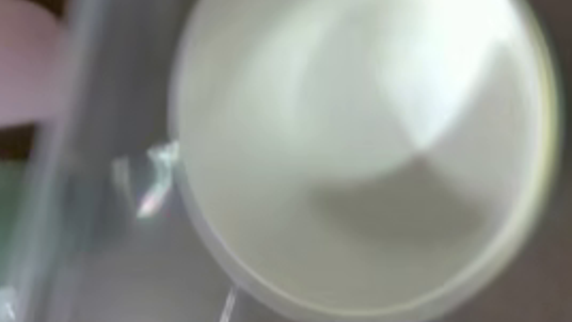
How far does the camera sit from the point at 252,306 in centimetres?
30.7

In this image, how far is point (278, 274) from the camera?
0.219 m

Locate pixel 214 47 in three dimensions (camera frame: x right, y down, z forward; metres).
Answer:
(-0.021, -0.034, 0.220)

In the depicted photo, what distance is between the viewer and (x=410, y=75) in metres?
0.215

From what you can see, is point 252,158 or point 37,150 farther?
point 37,150

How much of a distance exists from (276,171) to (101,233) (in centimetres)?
15.1

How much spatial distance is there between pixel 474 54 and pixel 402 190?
54mm

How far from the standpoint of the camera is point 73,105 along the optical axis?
14.19 inches

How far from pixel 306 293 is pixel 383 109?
0.063 m

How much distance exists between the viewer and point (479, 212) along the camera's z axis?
0.711 ft

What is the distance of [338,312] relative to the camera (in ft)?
0.677

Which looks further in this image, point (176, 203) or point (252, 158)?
point (176, 203)

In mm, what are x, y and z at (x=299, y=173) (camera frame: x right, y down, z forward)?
(5, 4, 236)

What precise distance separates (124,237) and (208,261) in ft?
0.163

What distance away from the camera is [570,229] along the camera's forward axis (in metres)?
0.225

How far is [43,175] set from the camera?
37.0cm

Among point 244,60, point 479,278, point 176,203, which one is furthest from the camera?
point 176,203

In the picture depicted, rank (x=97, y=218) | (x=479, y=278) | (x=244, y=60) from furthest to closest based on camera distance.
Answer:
(x=97, y=218), (x=244, y=60), (x=479, y=278)

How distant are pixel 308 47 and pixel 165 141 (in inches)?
4.81

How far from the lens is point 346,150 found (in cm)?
23.3

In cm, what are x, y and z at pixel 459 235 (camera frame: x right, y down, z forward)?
(5.6, 2.4, 21.8)

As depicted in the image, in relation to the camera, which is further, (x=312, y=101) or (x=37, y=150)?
(x=37, y=150)

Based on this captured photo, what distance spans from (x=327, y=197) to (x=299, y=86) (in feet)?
0.125
